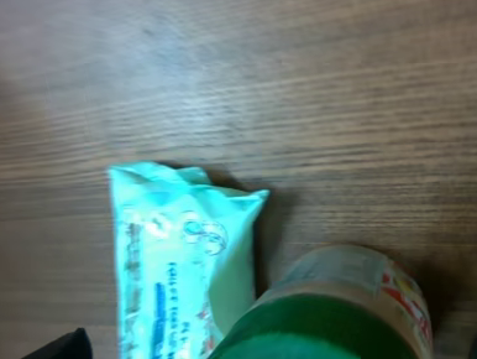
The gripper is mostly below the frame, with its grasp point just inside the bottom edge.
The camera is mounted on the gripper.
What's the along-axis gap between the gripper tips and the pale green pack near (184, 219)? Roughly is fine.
8 centimeters.
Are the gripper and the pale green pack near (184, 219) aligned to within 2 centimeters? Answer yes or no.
No.
